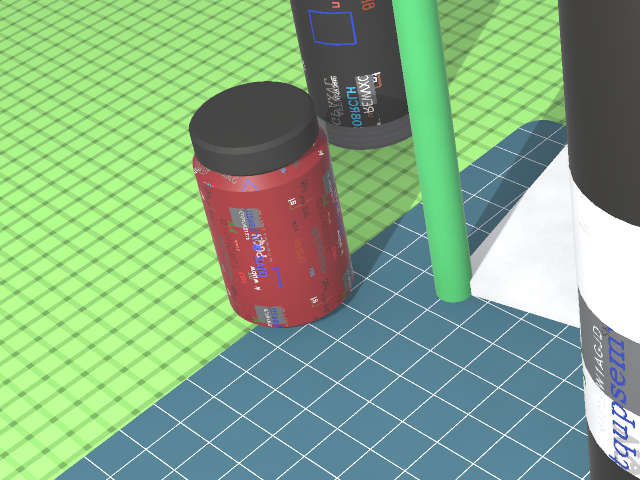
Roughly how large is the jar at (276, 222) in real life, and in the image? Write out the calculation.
Real size ≈ 11.4 cm
Edges: (242, 84), (302, 324)
Apparent size = √((302 − 242)² + (324 − 84)²) = 247 px
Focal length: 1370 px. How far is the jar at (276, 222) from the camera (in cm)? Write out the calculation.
Distance from the camera = focal length × real size / apparent size = 1370 × 11.4 / 247 = 63.2 cm
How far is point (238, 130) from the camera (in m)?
0.59
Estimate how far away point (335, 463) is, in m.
0.57
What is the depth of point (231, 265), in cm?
62.3
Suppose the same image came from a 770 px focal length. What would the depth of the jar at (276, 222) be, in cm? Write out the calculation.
Distance from the camera = focal length × real size / apparent size = 770 × 11.4 / 247 = 35.5 cm
